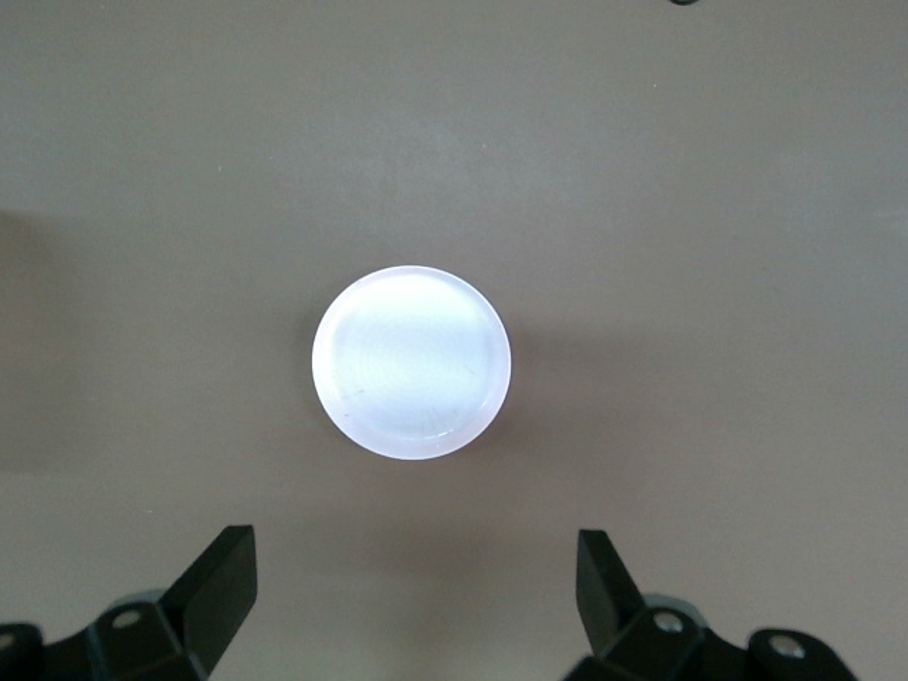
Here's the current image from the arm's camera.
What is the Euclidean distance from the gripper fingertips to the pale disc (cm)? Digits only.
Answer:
36.6
